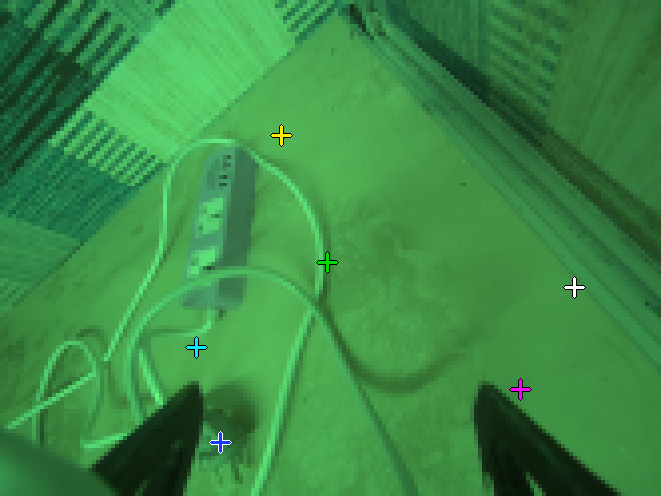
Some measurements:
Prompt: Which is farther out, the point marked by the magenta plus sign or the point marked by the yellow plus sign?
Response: The point marked by the yellow plus sign is farther.

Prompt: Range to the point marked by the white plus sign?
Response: 15.6 cm from the camera.

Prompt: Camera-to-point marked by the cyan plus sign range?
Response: Maybe 27.6 cm.

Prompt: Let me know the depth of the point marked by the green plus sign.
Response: I'd estimate 23.5 cm.

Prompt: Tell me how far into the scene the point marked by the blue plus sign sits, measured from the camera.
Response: Somewhere near 19.9 cm.

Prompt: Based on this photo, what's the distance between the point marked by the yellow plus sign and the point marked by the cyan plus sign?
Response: Straight line: 22.6 cm.

